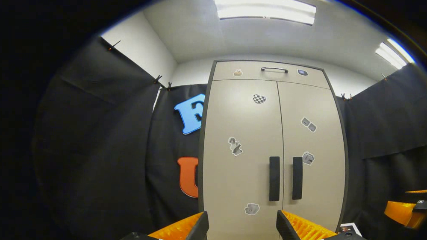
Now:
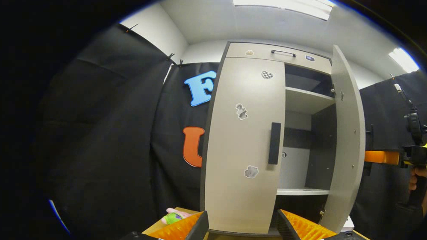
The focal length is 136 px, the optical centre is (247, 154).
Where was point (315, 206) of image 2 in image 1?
hidden
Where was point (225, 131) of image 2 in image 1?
[220, 168]
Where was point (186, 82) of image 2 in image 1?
[176, 107]
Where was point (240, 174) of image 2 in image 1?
[241, 209]
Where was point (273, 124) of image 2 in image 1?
[271, 157]
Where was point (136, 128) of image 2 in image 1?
[129, 159]
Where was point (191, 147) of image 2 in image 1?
[187, 177]
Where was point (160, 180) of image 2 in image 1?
[159, 211]
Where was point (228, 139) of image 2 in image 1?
[224, 177]
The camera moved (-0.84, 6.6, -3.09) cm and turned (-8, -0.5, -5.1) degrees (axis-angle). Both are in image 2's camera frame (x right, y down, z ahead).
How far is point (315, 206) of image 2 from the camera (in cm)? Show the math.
In image 1: hidden, so can't triangulate
Depth ~ 53.9 cm
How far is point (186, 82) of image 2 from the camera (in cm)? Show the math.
In image 1: (176, 107)
Lens distortion: too large to triangulate
Depth ~ 79.9 cm
